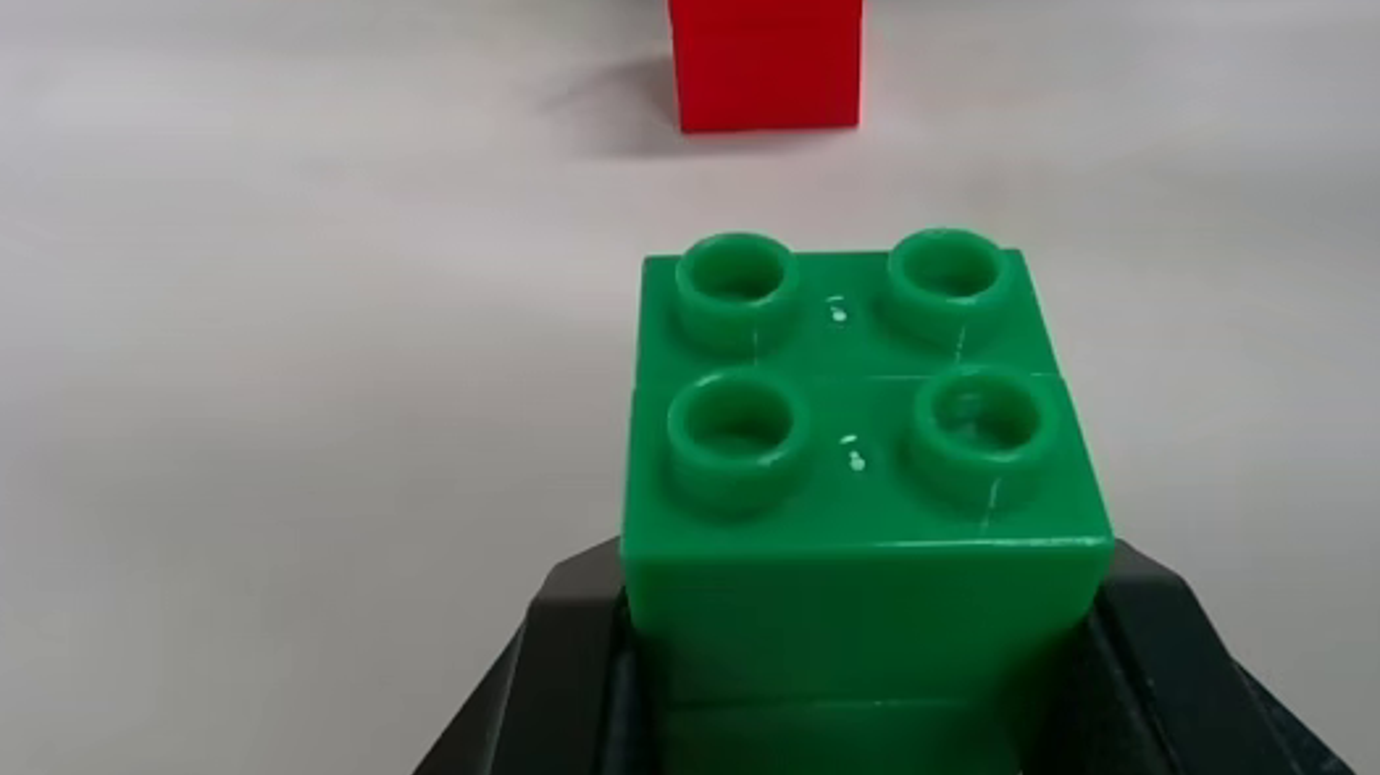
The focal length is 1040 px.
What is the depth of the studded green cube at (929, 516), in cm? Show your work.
Real span ≈ 3.3 cm
Edges: (626, 520), (1104, 514)
Span in pixels = √((1104 - 626)² + (520 - 514)²) = 478 px
Distance = focal length · real span / span in pixels = 1040 · 3.3 / 478 = 7.2 cm
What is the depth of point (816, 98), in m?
0.17
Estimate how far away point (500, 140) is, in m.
0.18
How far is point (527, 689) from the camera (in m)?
0.07
